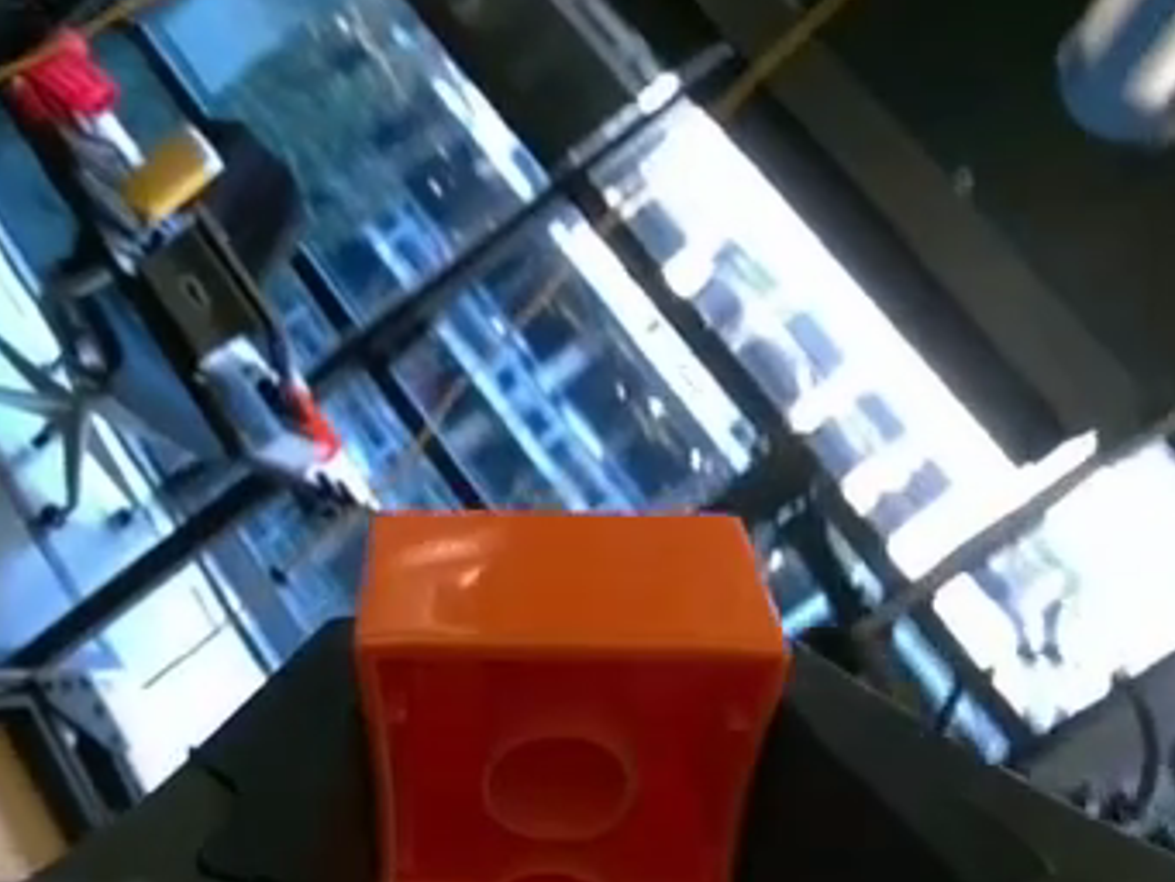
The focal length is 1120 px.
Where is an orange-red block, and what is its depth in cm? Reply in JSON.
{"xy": [566, 635], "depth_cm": 8.2}
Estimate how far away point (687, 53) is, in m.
3.486
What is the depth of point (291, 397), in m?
2.094
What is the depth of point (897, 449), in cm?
327.8
